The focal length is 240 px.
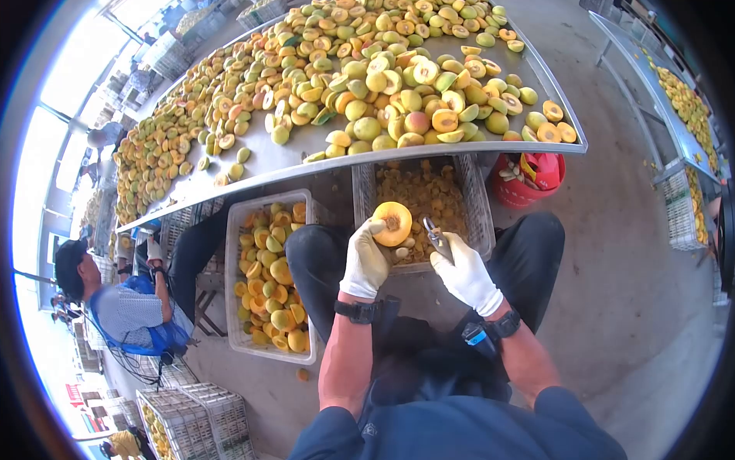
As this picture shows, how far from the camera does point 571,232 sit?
0.666m

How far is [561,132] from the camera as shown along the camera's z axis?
0.376 m

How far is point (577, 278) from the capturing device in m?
0.640

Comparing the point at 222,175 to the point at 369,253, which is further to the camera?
the point at 222,175

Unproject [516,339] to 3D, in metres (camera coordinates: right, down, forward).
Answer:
(0.231, 0.169, 0.285)

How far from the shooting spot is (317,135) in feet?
1.920

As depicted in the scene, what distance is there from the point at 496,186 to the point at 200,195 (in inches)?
39.39

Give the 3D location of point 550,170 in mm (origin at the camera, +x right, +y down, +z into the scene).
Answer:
(516, -174, 509)

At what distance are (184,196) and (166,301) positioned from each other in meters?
0.391

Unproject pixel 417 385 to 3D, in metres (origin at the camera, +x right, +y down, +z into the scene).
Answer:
(0.086, 0.274, 0.348)

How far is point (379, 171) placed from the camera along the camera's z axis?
0.912 m

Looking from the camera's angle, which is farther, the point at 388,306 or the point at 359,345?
the point at 388,306

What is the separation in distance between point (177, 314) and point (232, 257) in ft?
1.104

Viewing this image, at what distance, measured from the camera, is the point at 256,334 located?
2.281ft

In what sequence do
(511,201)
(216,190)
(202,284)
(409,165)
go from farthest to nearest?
(202,284)
(409,165)
(511,201)
(216,190)

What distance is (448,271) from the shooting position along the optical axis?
345mm

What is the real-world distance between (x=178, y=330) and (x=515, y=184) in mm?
1309

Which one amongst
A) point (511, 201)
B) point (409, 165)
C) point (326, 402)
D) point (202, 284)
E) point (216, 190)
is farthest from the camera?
point (202, 284)

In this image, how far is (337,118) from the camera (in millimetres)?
590

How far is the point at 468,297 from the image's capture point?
32.0cm

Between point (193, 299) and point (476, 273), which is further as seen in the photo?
point (193, 299)

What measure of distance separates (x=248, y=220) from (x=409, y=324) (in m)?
0.661

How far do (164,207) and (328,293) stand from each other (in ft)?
2.810
